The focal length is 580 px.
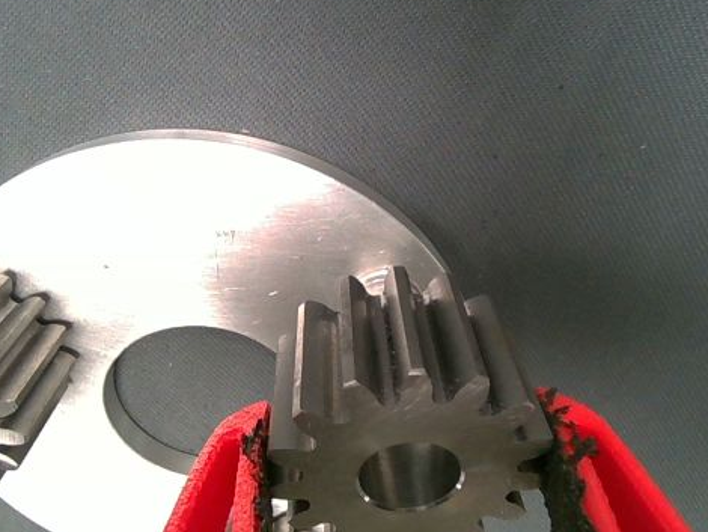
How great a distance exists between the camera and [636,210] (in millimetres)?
129

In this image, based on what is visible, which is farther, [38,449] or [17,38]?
[38,449]

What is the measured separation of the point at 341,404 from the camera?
78 mm

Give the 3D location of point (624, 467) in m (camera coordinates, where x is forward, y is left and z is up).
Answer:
(0.072, -0.034, -0.025)

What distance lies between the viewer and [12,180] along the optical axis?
0.382 ft

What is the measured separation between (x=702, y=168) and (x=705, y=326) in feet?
0.14

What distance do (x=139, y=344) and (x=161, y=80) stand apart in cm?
6.5

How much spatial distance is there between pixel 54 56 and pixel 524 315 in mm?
117

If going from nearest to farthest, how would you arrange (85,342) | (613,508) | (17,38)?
(613,508), (17,38), (85,342)

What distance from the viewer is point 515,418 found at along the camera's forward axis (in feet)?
0.26

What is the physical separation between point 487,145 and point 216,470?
0.08 m

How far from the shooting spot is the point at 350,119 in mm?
117

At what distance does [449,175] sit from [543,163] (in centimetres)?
2.0

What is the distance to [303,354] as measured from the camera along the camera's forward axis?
0.08 metres

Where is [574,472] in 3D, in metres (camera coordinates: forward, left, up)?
(0.075, -0.029, -0.027)

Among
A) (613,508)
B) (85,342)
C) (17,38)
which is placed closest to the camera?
(613,508)

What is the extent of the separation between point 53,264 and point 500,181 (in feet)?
0.32

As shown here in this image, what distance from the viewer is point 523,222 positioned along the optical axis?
0.13 meters

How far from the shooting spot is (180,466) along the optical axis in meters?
0.16

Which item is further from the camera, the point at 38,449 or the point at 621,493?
the point at 38,449

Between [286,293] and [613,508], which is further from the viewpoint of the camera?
[286,293]

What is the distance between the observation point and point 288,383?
3.38 inches

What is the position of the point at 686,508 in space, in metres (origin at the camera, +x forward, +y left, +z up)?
(0.177, -0.102, -0.075)
